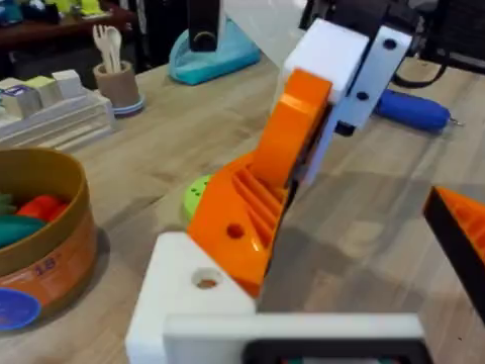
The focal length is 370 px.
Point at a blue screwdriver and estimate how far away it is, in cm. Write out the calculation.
Position in the image: (411, 110)
Endpoints: (414, 128), (423, 98)
Size in pixels = √((423 - 414)² + (128 - 98)²) = 31 px
Physical size ≈ 4.7 cm
Distance = focal length · physical size / size in pixels = 370 · 4.7 / 31 = 56.1 cm
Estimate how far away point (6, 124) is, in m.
0.454
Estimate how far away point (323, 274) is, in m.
0.358
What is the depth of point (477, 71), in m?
1.629
